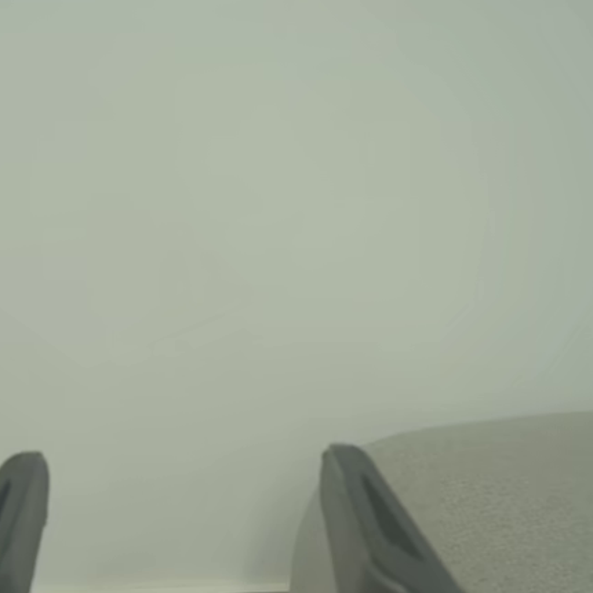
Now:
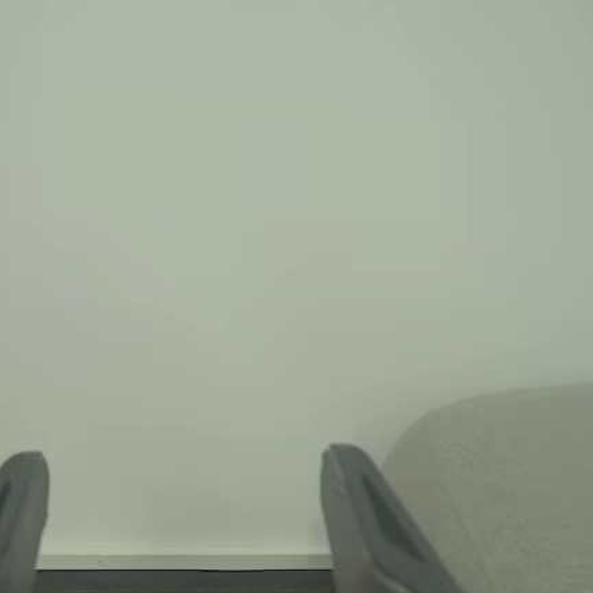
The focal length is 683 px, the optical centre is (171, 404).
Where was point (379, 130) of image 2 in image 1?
[301, 164]
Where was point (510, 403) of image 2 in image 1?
[437, 443]
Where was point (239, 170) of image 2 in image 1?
[161, 204]
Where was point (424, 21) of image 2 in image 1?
[342, 56]
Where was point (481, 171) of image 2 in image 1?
[405, 206]
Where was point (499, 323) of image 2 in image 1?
[428, 356]
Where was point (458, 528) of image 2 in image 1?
hidden
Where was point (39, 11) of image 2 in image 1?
out of view
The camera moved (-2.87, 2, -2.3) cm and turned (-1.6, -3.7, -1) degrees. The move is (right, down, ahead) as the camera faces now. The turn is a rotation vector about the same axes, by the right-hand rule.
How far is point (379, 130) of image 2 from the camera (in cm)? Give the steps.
Same point in image 1: (301, 164)
Lens distortion: small
With the camera's turn undone = (301, 164) rotated by (1.6, 3.7, 1) degrees = (353, 141)
Disparity in x = 353 − 379 = -26 px
Pixels from centre = 353 − 171 = 182 px
Depth = (focal length × move right − pixels from centre × move ahead) ÷ disparity = (683 × (-2.87) − 182 × (-2.3)) ÷ (-26) = (-1960.21 − (-418.6)) ÷ (-26) = -1541.61 ÷ (-26) = 59.3 cm
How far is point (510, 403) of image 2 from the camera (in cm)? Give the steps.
Same point in image 1: (437, 443)
Lens distortion: small
With the camera's turn undone = (437, 443) rotated by (1.6, 3.7, 1) degrees = (488, 430)
Disparity in y = 430 − 403 = 27 px
Pixels from centre = 430 − 404 = 26 px
Depth = (focal length × move down − pixels from centre × move ahead) ÷ disparity = (683 × 2 − 26 × (-2.3)) ÷ 27 = (1366 − (-59.8)) ÷ 27 = 1425.8 ÷ 27 = 52.8 cm
